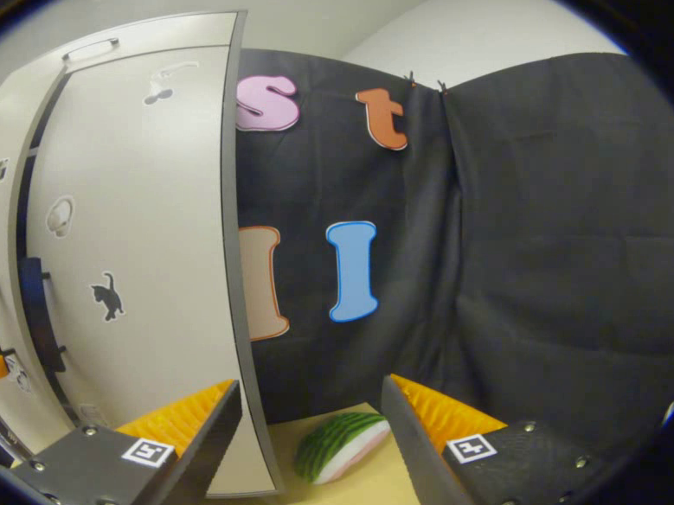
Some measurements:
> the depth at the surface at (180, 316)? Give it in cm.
24.1cm
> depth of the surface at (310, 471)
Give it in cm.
32.9cm
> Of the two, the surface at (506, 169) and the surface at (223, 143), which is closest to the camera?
the surface at (223, 143)
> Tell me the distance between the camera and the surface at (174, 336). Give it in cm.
23.7cm
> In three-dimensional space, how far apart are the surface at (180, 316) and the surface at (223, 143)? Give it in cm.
21.3cm
